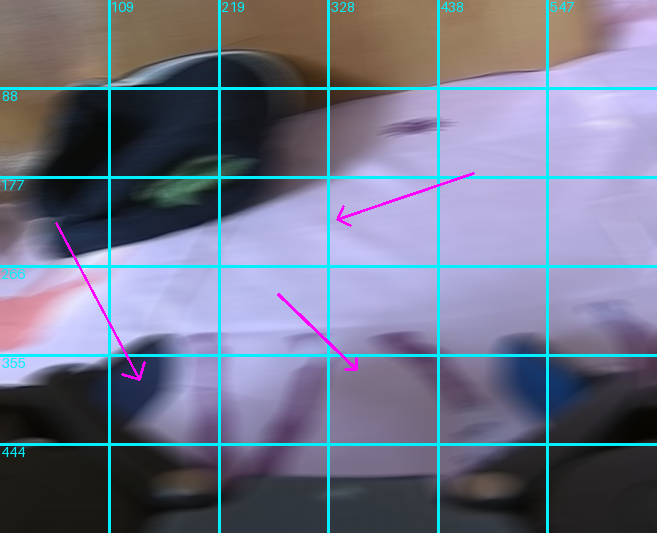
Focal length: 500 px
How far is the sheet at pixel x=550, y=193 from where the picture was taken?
About 20.9 centimetres.

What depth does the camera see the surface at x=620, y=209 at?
About 18.5 centimetres.

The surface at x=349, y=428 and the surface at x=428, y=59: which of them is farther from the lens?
The surface at x=428, y=59.

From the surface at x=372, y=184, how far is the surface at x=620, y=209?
About 12.8 centimetres.

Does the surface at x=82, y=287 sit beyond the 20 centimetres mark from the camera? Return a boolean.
True

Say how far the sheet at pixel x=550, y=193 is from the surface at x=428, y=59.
About 17.0 centimetres.

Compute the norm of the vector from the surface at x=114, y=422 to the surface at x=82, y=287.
About 21.5 centimetres.

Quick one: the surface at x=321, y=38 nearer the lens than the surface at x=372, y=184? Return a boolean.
False

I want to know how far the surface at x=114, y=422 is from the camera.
About 7.5 centimetres.

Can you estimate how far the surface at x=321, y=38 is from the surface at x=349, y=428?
About 29.0 centimetres.

